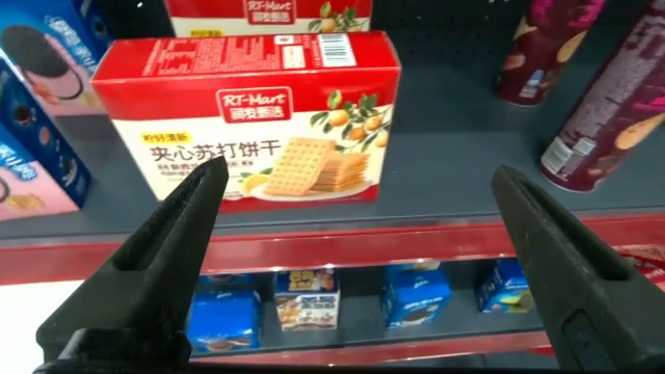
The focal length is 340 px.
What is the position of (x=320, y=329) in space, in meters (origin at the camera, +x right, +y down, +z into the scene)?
(-0.024, 0.279, 0.688)

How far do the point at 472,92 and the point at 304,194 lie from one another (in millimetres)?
311

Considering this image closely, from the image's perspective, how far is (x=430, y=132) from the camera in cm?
42.4

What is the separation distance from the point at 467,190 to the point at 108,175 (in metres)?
0.39

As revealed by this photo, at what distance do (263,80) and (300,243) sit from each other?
0.16m

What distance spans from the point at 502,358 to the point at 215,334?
0.62 m

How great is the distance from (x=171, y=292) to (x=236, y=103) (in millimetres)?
173

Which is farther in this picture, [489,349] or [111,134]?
[489,349]

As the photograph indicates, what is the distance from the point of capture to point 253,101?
0.758 feet

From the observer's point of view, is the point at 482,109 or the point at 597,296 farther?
the point at 482,109

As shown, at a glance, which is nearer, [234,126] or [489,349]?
[234,126]

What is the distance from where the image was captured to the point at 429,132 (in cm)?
42.4

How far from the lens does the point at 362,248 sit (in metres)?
0.34

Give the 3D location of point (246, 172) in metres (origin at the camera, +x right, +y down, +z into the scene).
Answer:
(-0.071, -0.016, 0.283)

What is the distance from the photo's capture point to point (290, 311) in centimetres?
61.4

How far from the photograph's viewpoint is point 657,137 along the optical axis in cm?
42.6

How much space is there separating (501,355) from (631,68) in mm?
679

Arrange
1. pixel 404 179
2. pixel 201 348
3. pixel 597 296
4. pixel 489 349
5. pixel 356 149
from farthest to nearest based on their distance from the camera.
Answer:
1. pixel 489 349
2. pixel 201 348
3. pixel 404 179
4. pixel 356 149
5. pixel 597 296

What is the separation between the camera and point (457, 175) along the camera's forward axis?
37.9cm

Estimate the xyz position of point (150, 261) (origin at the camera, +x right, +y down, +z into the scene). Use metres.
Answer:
(-0.044, 0.017, 0.081)

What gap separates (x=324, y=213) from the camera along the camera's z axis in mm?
334

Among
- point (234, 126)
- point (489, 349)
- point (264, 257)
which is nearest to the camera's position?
point (234, 126)

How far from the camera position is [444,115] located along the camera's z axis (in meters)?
0.45
